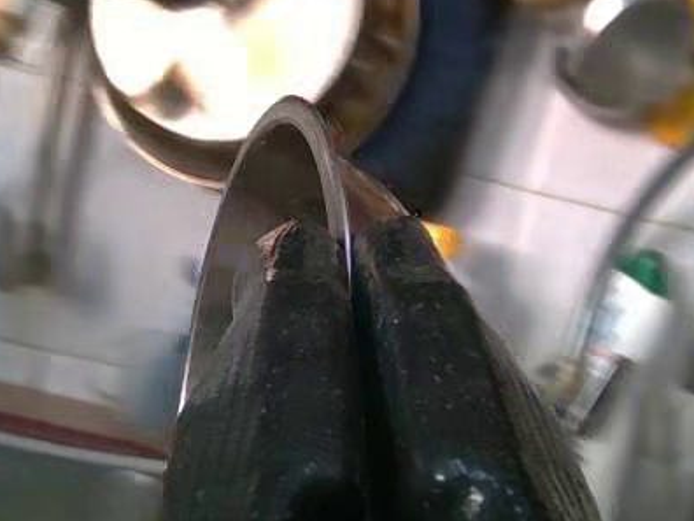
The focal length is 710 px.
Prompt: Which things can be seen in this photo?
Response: In view are two gripper fingers, a curved metal object, a round pan-like vessel with a bright interior, a white container with a green top, a rounded grey metal object and pale tiles.

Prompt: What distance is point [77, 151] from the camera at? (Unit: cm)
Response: 58.9 centimeters

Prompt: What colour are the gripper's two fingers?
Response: The gripper's two fingers are black.

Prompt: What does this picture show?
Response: A gripper holds the edge of a curved, shiny metal object above a pale tiled surface, with a round pan-like vessel and other items blurred in the background.

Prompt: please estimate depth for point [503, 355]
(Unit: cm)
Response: 7.0 centimeters

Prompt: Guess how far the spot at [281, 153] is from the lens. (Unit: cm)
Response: 17.9 centimeters

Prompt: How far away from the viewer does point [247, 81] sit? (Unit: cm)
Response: 52.6 centimeters

